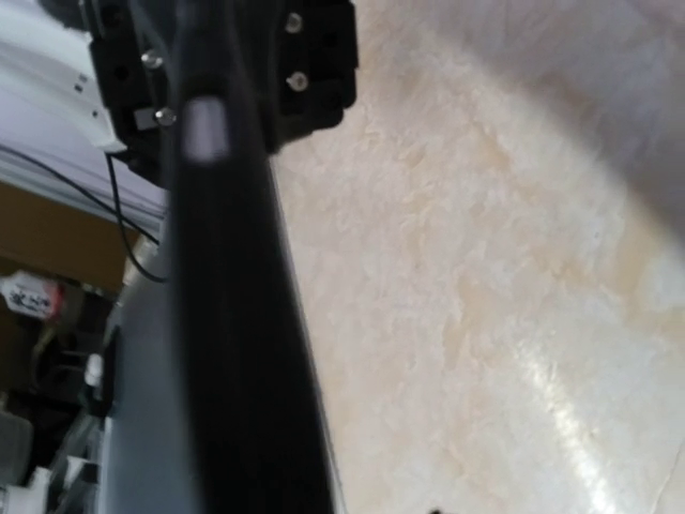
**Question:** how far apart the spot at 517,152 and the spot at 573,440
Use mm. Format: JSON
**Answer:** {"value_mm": 150}

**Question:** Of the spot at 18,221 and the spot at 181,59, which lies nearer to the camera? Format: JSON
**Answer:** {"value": "spot at 181,59"}

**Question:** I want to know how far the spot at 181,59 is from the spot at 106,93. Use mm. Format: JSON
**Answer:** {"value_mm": 132}

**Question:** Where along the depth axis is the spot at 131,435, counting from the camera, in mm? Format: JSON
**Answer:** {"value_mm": 655}

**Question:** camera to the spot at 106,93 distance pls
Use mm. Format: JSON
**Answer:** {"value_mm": 194}

